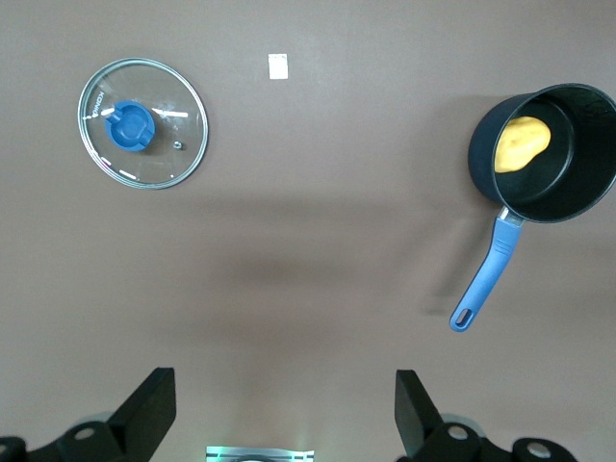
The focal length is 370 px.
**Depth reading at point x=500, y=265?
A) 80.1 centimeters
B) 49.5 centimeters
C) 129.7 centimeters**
B) 49.5 centimeters

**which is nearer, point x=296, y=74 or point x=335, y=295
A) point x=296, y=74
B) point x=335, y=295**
A) point x=296, y=74

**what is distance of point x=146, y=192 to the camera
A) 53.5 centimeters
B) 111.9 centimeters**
A) 53.5 centimeters

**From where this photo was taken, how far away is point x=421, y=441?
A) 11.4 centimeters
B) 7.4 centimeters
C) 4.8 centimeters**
A) 11.4 centimeters

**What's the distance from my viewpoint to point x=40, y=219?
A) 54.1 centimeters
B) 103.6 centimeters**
A) 54.1 centimeters

